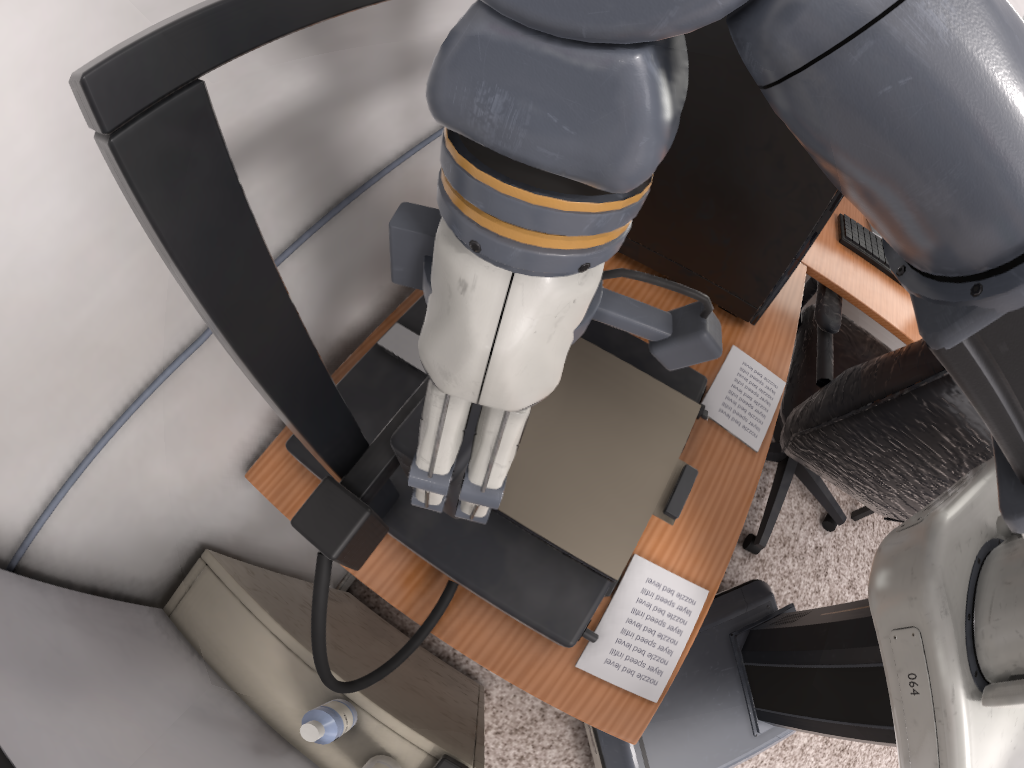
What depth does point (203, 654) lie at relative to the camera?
15.79 inches

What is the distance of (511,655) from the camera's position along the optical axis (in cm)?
42.4

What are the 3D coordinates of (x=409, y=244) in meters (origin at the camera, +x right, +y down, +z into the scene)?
(-0.035, -0.048, 0.146)

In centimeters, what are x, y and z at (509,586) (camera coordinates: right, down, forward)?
(-0.2, 20.0, 40.8)

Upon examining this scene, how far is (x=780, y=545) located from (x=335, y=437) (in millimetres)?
1462

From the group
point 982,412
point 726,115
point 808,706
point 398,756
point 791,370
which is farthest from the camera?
point 791,370

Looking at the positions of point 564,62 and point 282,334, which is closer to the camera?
point 564,62

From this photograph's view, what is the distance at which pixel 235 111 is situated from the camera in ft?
0.89

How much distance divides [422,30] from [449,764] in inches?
32.19

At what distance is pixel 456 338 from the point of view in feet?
0.43

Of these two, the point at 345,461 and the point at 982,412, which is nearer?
the point at 982,412

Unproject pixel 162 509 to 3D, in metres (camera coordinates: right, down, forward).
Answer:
(-0.416, 0.149, 0.400)

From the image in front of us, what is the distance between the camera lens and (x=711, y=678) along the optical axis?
0.80m

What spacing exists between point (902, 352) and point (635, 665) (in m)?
0.58

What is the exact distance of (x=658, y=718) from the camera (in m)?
0.76

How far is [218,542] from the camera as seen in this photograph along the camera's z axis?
20.66 inches

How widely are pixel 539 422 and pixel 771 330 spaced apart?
49.7 cm

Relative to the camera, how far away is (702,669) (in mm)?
812

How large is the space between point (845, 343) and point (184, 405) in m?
1.40

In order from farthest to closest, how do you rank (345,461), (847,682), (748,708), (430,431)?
(748,708) → (847,682) → (345,461) → (430,431)

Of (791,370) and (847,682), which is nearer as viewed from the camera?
(847,682)

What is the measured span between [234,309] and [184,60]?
9.9 centimetres

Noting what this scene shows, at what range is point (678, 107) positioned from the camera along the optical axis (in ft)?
0.28
